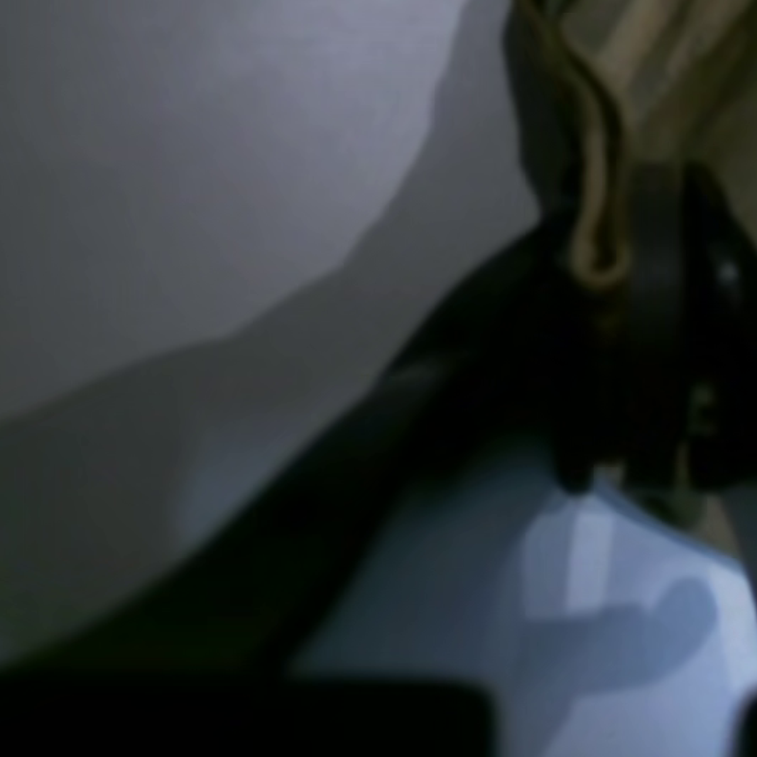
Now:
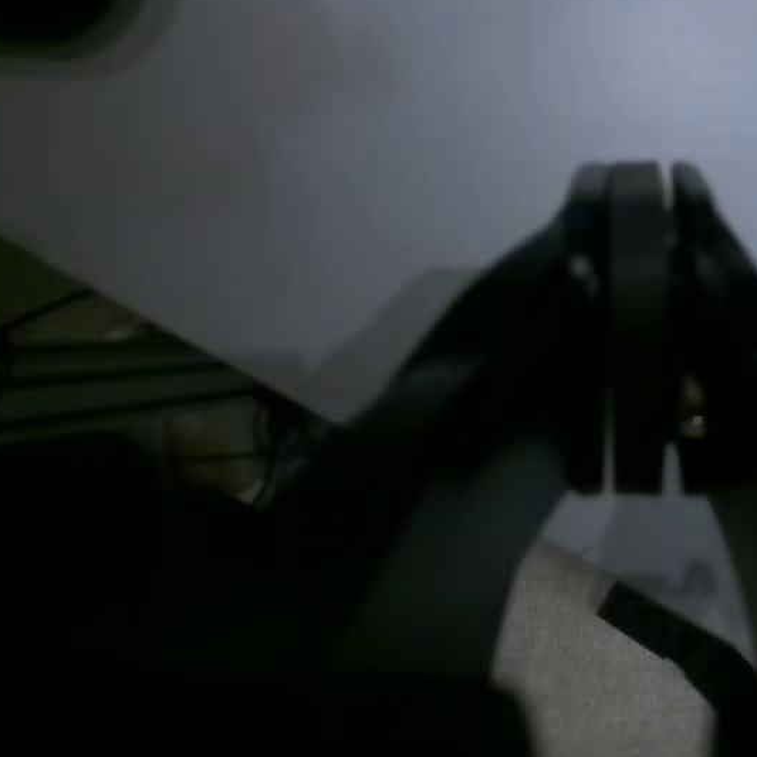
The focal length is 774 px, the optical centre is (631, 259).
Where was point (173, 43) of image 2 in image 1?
out of view
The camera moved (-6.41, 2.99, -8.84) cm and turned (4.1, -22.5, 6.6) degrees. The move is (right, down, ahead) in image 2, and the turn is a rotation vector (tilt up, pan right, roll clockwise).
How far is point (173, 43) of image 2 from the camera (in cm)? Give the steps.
In image 1: out of view, so can't triangulate
Depth by eye ≈ 23.1 cm
